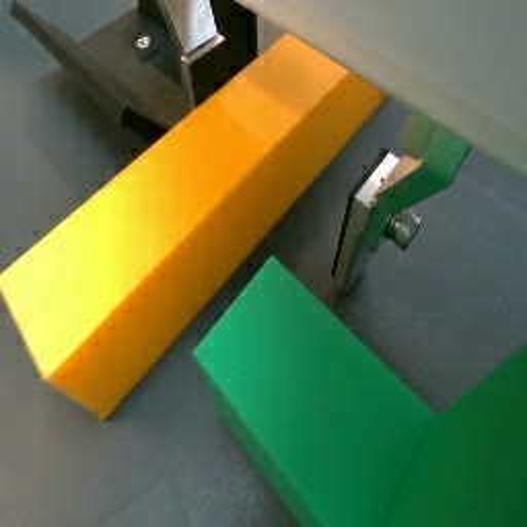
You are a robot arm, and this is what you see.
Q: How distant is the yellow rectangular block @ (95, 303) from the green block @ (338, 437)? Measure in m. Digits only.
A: 0.075
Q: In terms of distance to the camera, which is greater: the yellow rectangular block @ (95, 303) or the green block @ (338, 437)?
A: yellow rectangular block
